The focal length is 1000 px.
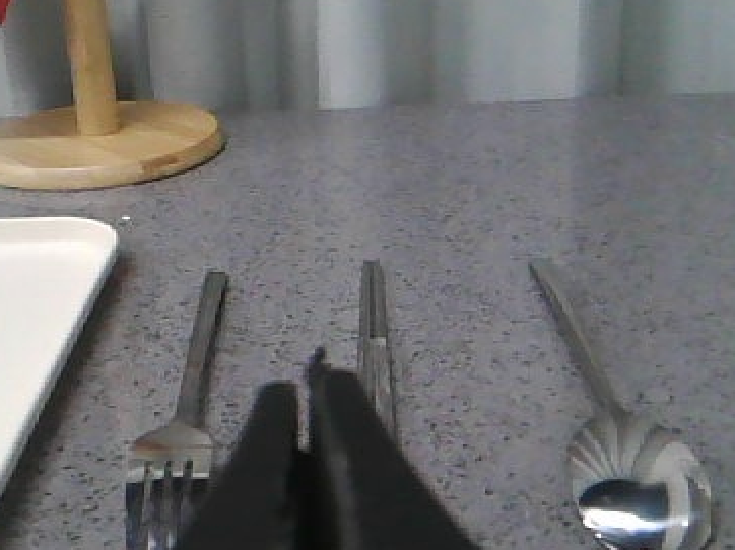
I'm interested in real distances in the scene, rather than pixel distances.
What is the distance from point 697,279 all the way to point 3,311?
0.923ft

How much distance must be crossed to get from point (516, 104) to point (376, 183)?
180mm

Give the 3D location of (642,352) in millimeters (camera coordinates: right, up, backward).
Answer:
(97, -27, -368)

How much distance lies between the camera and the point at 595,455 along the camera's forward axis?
30.5 cm

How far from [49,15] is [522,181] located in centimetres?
34.7

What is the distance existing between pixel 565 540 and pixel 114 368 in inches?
6.59

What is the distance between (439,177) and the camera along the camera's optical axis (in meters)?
0.54

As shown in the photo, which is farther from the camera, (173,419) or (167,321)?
(167,321)

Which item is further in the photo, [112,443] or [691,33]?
[691,33]

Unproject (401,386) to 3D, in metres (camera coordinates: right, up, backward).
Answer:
(0.011, -0.037, -0.346)

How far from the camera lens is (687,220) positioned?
0.48 m

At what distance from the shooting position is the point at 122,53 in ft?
2.17

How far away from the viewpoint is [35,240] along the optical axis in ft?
1.49

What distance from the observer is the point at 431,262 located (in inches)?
17.30

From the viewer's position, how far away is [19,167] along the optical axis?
53.3 centimetres

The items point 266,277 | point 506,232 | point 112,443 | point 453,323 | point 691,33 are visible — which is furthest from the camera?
point 691,33

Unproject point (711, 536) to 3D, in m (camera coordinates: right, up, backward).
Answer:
(0.089, -0.068, -0.280)

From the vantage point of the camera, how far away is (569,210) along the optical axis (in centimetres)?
49.2

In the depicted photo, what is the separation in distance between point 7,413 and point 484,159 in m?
0.32

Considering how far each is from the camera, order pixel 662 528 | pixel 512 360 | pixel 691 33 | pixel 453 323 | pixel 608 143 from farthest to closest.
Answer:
pixel 691 33
pixel 608 143
pixel 453 323
pixel 512 360
pixel 662 528

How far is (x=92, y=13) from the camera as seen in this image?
554mm

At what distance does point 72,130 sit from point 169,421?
0.32 m

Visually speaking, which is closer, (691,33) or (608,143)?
(608,143)
